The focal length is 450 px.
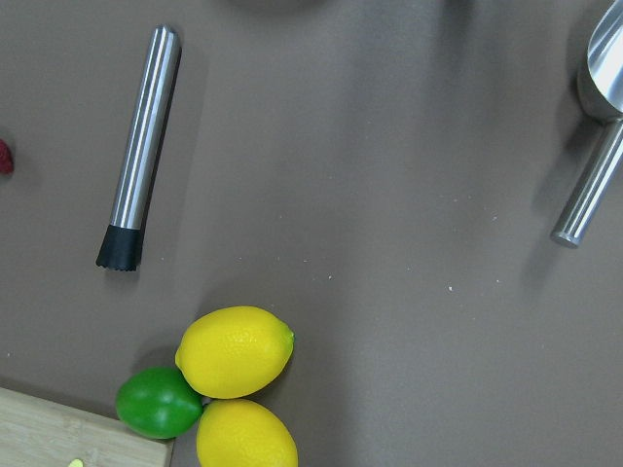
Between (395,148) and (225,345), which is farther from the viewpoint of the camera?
(395,148)

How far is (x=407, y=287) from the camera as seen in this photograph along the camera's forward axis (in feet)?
1.20

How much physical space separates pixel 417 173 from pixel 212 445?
258 mm

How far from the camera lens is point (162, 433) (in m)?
0.34

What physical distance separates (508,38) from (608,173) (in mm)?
136

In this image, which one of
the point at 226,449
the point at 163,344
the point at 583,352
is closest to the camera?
the point at 226,449

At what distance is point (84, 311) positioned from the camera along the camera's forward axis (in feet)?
1.30

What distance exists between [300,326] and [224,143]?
0.549 ft

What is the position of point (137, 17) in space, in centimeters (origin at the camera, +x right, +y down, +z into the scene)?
(-15.3, -18.9, 39.3)

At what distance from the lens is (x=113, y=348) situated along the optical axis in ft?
1.29

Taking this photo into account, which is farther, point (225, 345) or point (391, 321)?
point (391, 321)

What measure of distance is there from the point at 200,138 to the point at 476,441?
0.34m

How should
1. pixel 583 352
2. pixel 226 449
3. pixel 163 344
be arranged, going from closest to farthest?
pixel 226 449
pixel 583 352
pixel 163 344

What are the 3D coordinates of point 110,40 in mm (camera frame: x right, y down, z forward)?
(-178, -169, 396)

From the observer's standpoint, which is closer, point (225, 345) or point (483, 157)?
point (225, 345)

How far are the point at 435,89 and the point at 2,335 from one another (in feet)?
1.43

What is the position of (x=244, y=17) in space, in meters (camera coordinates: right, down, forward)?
(-0.058, -0.183, 0.383)

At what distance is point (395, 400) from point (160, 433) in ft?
0.61

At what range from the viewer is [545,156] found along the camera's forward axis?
0.35 metres

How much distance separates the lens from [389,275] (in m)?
0.37

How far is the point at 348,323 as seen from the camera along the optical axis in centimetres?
37.0

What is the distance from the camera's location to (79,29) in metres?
0.40

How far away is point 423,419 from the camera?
362mm
